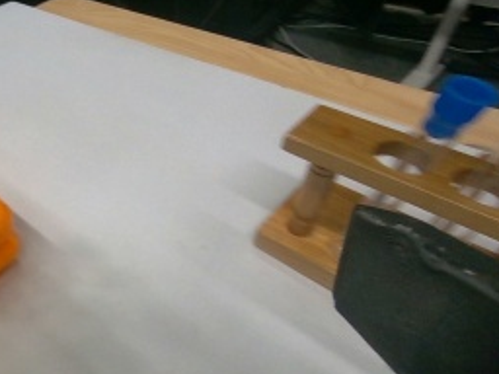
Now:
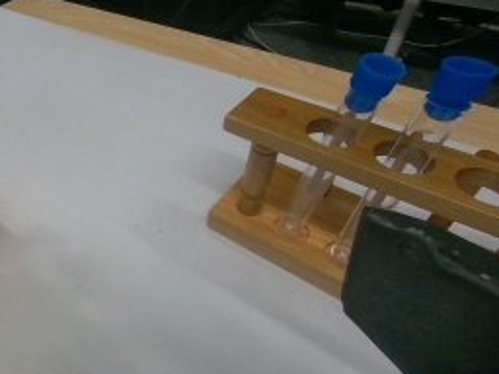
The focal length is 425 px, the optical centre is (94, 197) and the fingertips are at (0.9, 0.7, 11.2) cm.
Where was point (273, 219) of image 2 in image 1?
[326, 241]
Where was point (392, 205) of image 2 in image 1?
[466, 236]
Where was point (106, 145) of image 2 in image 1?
[148, 156]
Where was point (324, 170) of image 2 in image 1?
[389, 195]
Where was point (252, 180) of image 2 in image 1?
[306, 200]
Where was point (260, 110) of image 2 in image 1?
[322, 129]
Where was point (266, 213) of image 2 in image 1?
[318, 234]
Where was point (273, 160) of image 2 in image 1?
[331, 181]
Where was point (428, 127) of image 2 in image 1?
out of view
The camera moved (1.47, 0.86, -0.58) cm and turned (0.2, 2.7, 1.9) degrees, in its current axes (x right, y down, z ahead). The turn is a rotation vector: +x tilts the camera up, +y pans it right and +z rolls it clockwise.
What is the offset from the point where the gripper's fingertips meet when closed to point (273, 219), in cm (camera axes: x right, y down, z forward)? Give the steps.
Match in image 1: (326, 241)
Lens distortion: small
Corrected for the turn = (326, 241) rotated by (-0.2, -2.7, -1.9) degrees = (302, 234)
Parallax in x = 302 - 273 = 29 px
Pixels from centre = 302 - 94 = 208 px
Depth = (focal length · move right - pixels from centre · move ahead) / parallax = (425 · 1.47 - 208 · (-0.58)) / 29 = (624.75 - (-120.64)) / 29 = 745.39 / 29 = 25.7 cm
Right of the camera = (x - centre x) · depth / focal length = (273 - 94) · 25.7 / 425 = 10.8 cm
Down from the camera = (y - centre y) · depth / focal length = (219 - 197) · 25.7 / 425 = 1.3 cm
From the fingertips = (right, down, depth) - fingertips = (10.8, 1.3, 25.7) - (0.9, 0.7, 11.2) = (9.9, 0.6, 14.5) cm
Would the fingertips close on that exact spot? no
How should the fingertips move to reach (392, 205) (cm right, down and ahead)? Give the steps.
Match in image 1: (466, 236)
Lens distortion: small
Corrected for the turn = (466, 236) rotated by (-0.2, -2.7, -1.9) degrees = (433, 224)
Parallax in x = 433 - 392 = 41 px
Pixels from centre = 433 - 94 = 339 px
Depth = (focal length · move right - pixels from centre · move ahead) / parallax = (425 · 1.47 - 339 · (-0.58)) / 41 = (624.75 - (-196.62)) / 41 = 821.37 / 41 = 20.0 cm
Right of the camera ≈ 14.2 cm
Down from the camera ≈ 0.4 cm
From the fingertips = (right, down, depth) - fingertips = (14.2, 0.4, 20.0) - (0.9, 0.7, 11.2) = (13.3, -0.3, 8.8) cm
Would the fingertips close on that exact spot? no
